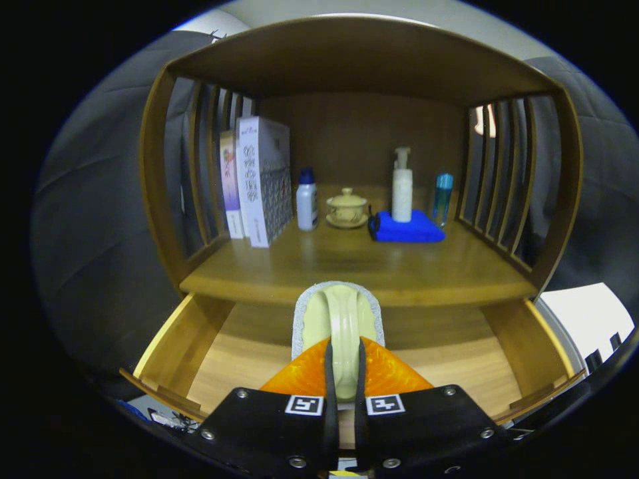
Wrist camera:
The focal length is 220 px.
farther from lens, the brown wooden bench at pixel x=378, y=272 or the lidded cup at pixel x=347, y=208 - the lidded cup
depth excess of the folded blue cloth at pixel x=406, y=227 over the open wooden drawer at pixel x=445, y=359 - 15.3 centimeters
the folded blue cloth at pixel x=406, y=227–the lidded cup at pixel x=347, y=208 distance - 11.8 centimeters
